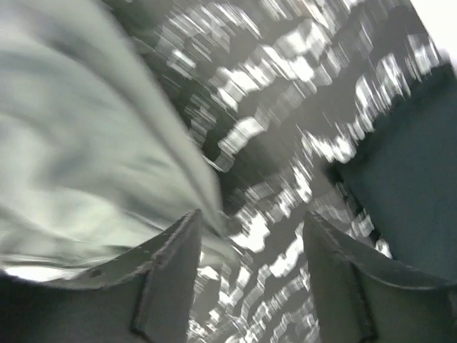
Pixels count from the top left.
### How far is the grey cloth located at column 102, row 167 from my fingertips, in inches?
Approx. 6.4in

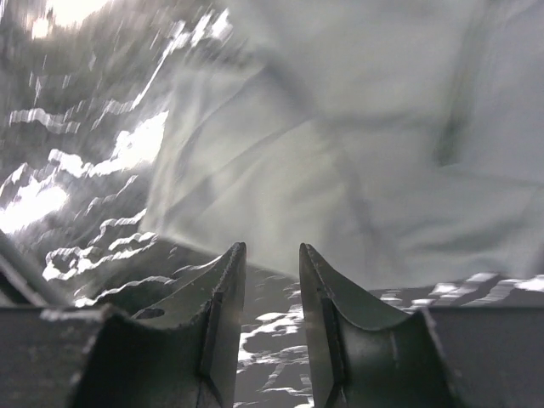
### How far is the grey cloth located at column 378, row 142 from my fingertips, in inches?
Approx. 4.3in

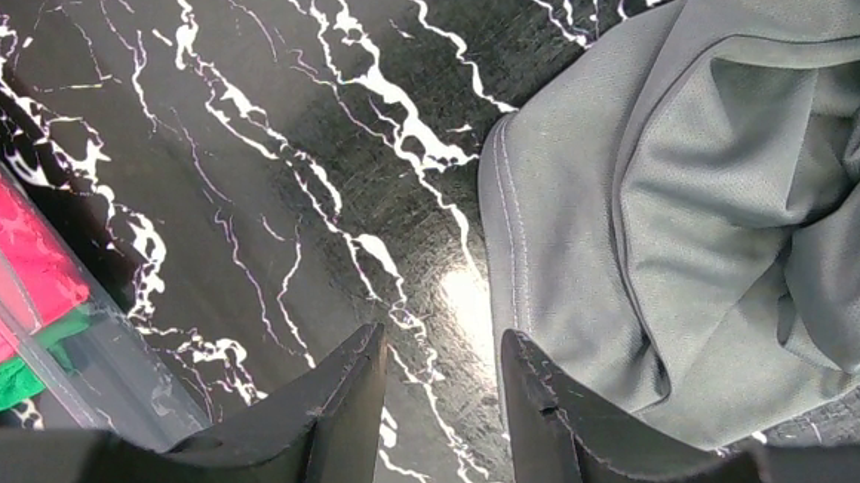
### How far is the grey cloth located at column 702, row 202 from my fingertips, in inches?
Approx. 5.2in

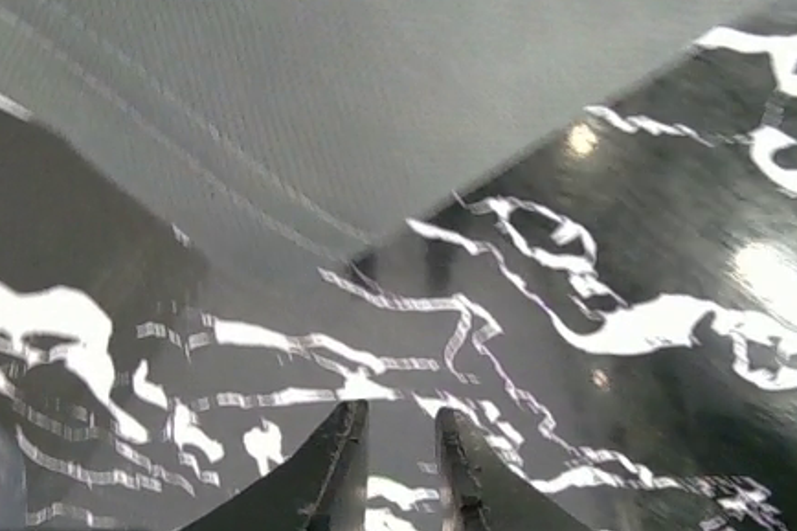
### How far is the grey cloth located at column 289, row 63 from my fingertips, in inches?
Approx. 2.9in

